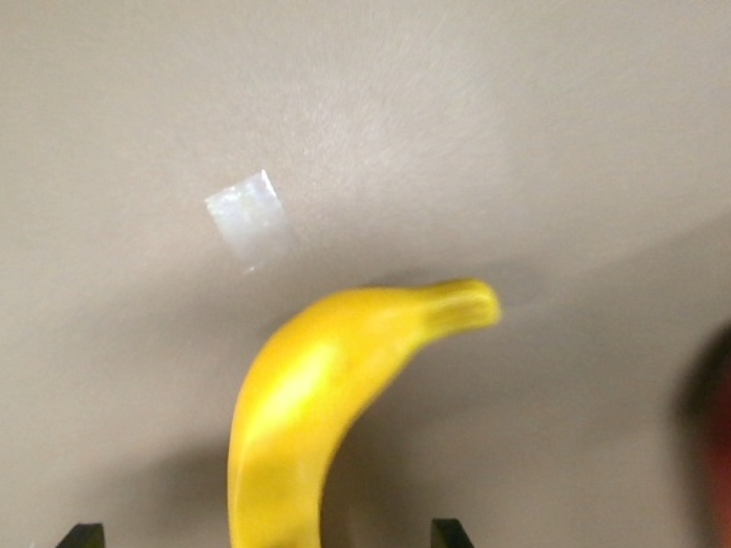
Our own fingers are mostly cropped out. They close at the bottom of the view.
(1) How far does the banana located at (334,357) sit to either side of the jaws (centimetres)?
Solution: right: 2 cm
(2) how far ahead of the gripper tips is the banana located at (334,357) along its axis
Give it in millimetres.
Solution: 12 mm
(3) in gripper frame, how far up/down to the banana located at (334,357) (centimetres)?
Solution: up: 5 cm
